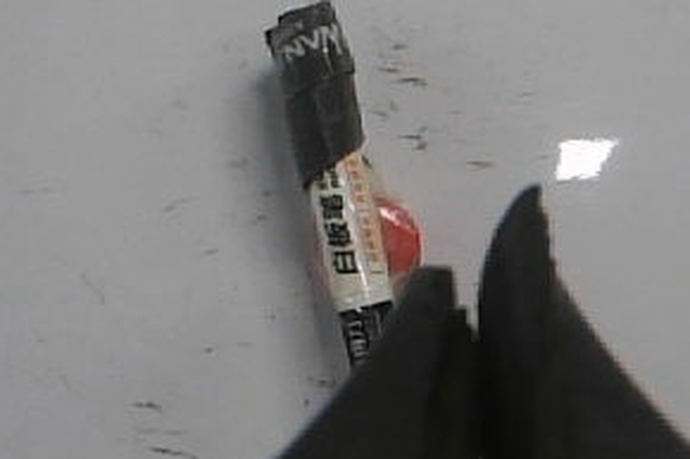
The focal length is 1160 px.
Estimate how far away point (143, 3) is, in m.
0.335
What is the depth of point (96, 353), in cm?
32.2
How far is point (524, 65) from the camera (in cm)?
33.3
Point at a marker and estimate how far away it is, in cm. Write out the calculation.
Pixel: (308, 43)
Endpoints: (307, 190), (369, 176)
Span in pixels = sqrt((369 - 307)^2 + (190 - 176)^2) = 64 px
Actual span: about 1.7 cm
Depth = focal length * actual span / span in pixels = 1160 * 1.7 / 64 = 30.8 cm
